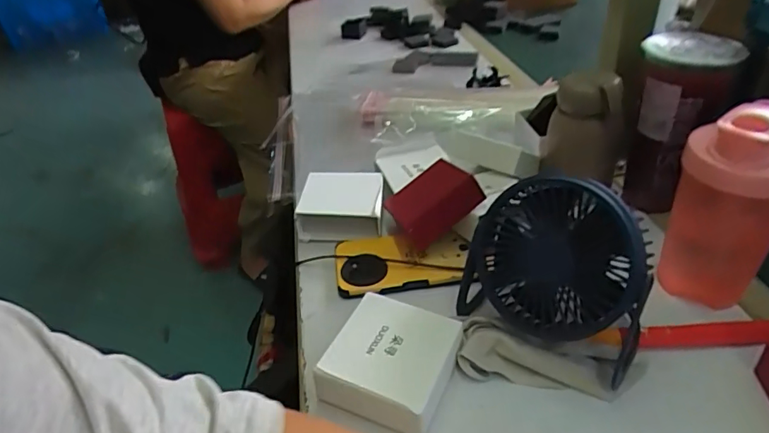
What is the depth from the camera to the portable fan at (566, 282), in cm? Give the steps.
Opposite edges: (477, 223), (645, 304)
Physical size parallel to the image plane ≈ 15.2 cm
Size in the image = √((645 − 477)² + (304 − 223)²) = 187 px
Focal length ≈ 500 px
Depth = focal length × physical size / size in the image = 500 × 15.2 / 187 = 40.6 cm
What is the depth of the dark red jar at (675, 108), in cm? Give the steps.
Opposite edges: (703, 32), (635, 208)
Physical size parallel to the image plane ≈ 20.7 cm
Size in the image = √((703 − 635)² + (208 − 32)²) = 189 px
Depth = focal length × physical size / size in the image = 500 × 20.7 / 189 = 54.8 cm
